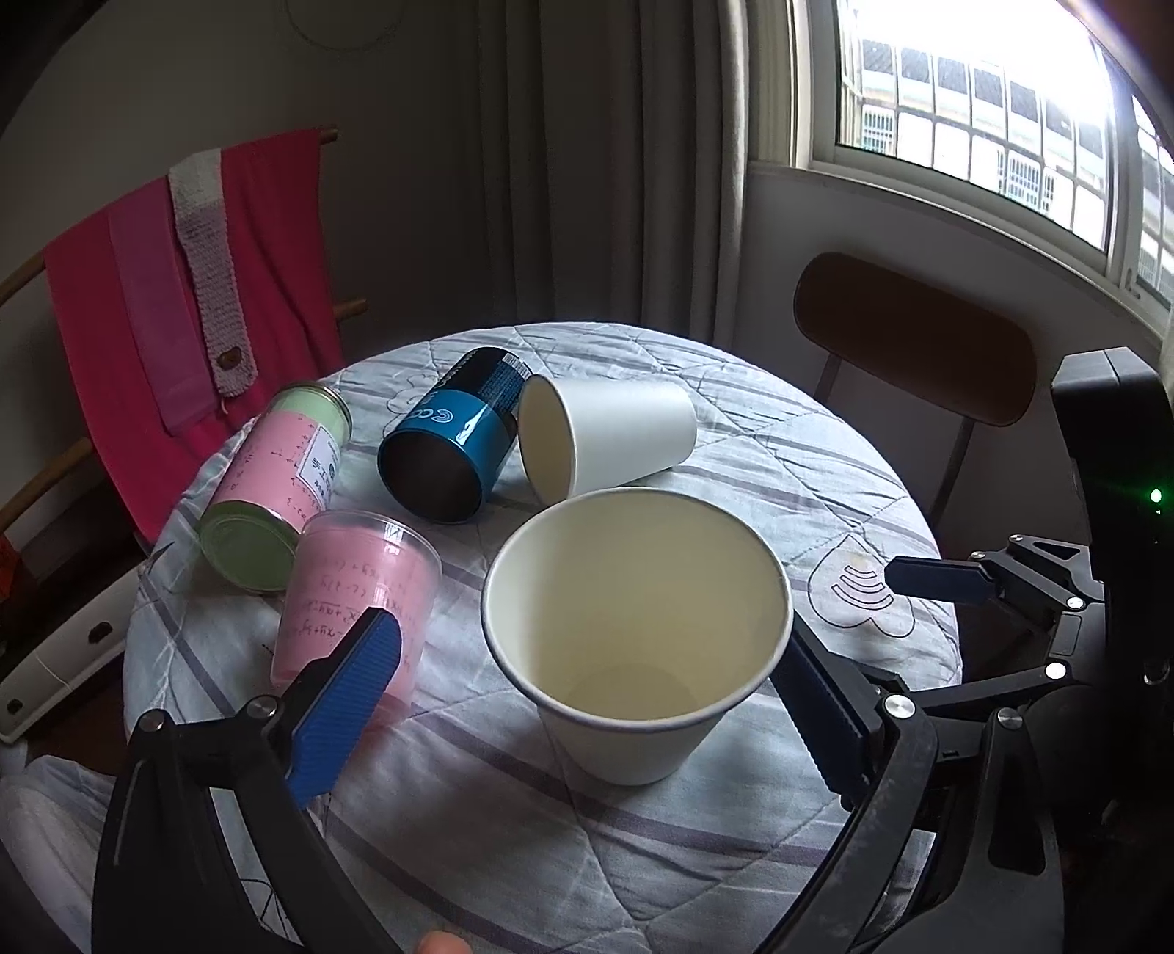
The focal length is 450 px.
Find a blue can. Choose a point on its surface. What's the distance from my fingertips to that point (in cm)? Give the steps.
Where the fingertips would meet: at (575, 601), depth ≈ 13.1 cm
Blue can: at (442, 459), depth ≈ 22.3 cm
Forward = object depth - fingertip depth = 22.3 - 13.1 = 9.2 cm
Right of the fingertips ≈ -6.8 cm
Down from the fingertips ≈ -4.7 cm
Straight-line distance = √(forward² + right² + down²) = √(9.2² + (-6.8)² + (-4.7)²) = 12.4 cm
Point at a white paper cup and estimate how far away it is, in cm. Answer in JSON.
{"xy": [637, 610], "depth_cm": 14.2}
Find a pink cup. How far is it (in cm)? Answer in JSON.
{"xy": [356, 561], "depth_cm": 15.2}
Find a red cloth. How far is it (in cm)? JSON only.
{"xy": [271, 177], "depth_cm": 64.1}
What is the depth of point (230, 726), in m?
0.057
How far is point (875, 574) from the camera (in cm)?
20.0
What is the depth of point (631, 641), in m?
0.151
